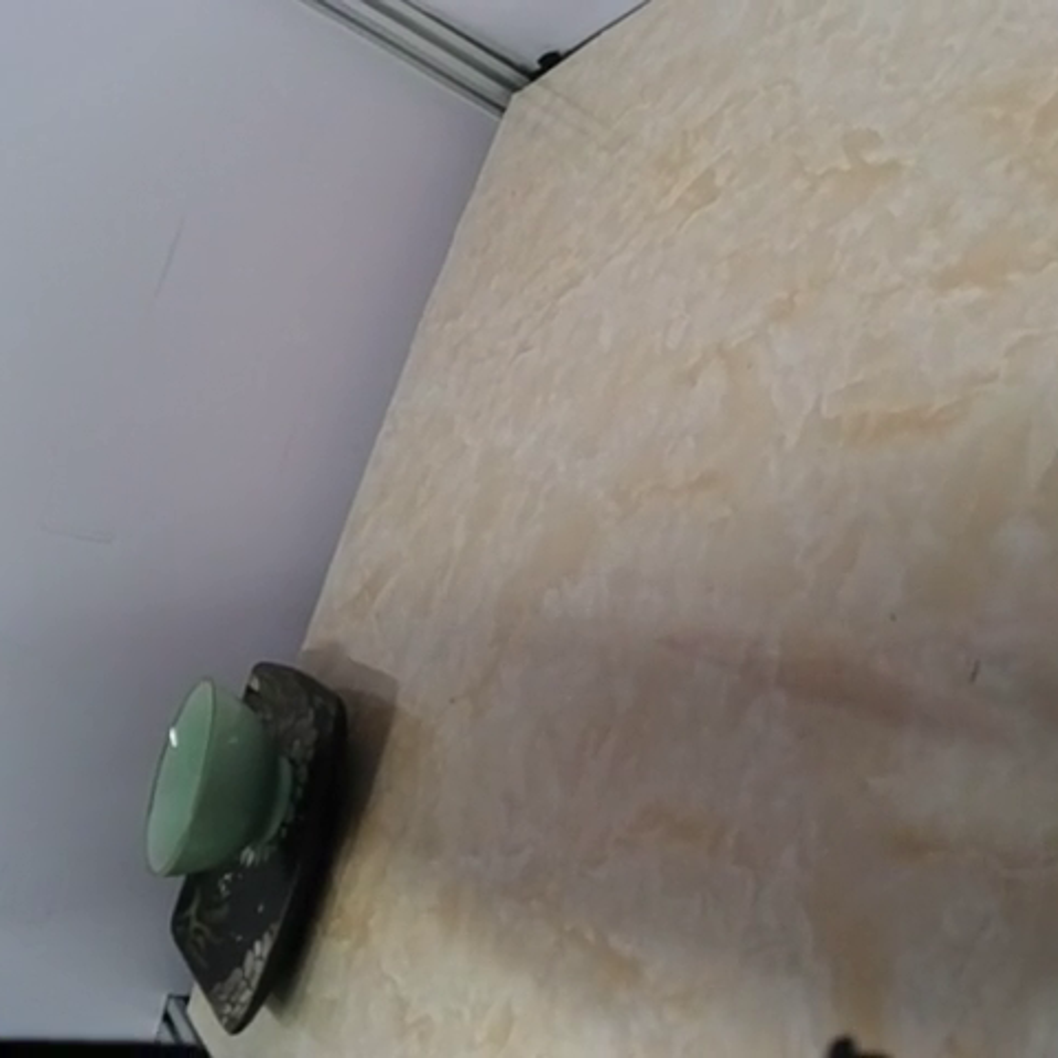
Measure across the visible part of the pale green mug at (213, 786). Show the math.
Actual span ≈ 10.0 cm
Endpoints: (200, 870), (228, 694)
Apparent span = √((228 − 200)² + (870 − 694)²) = 178 px
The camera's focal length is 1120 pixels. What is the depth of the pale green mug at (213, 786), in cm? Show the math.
Depth = focal length × actual span / apparent span = 1120 × 10.0 / 178 = 62.9 cm
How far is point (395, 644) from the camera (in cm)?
60.7
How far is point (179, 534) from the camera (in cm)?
73.5
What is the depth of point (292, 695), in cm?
64.7
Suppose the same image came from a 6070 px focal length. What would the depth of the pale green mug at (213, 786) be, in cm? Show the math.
Depth = focal length × actual span / apparent span = 6070 × 10.0 / 178 = 341.0 cm
